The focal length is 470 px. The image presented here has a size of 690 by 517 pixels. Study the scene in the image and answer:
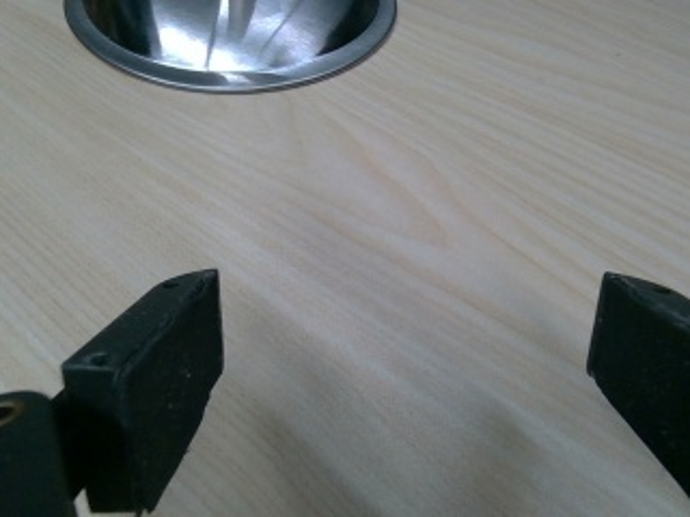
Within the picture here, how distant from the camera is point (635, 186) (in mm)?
167

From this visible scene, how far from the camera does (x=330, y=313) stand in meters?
0.13

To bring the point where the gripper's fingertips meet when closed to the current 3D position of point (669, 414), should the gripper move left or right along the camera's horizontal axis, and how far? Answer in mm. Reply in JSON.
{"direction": "right", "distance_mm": 38}

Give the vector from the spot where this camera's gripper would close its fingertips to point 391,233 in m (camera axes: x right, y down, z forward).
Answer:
(0.002, -0.014, 0.036)

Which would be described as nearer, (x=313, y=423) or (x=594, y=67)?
(x=313, y=423)

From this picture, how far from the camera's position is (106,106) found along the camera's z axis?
0.568 feet

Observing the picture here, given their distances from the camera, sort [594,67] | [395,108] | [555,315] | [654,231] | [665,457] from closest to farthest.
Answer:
[665,457]
[555,315]
[654,231]
[395,108]
[594,67]

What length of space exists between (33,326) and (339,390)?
0.268 feet

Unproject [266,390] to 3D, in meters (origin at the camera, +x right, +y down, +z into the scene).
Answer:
(-0.020, 0.033, 0.118)

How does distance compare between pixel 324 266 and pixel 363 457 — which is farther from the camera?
pixel 324 266

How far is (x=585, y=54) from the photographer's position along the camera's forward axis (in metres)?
0.21

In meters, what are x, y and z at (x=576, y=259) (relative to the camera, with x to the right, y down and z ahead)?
(0.074, 0.000, 0.146)

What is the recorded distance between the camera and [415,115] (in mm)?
181

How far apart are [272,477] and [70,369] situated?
2.46 inches

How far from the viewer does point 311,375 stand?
12.1cm

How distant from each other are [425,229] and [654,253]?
7.6cm

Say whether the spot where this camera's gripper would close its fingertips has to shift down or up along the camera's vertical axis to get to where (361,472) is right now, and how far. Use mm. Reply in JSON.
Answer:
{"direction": "down", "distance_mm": 43}

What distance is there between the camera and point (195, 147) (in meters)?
0.16

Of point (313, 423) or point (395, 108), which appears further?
point (395, 108)

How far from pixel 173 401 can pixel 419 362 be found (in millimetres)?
70

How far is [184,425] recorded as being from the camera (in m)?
0.08

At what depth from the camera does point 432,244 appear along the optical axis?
14.7 cm

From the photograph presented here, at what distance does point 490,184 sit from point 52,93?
0.535 feet

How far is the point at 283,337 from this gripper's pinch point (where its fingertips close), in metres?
0.04

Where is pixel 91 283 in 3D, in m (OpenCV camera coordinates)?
(-0.070, 0.007, 0.132)

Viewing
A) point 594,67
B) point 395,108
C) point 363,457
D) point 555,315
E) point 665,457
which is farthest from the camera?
point 594,67
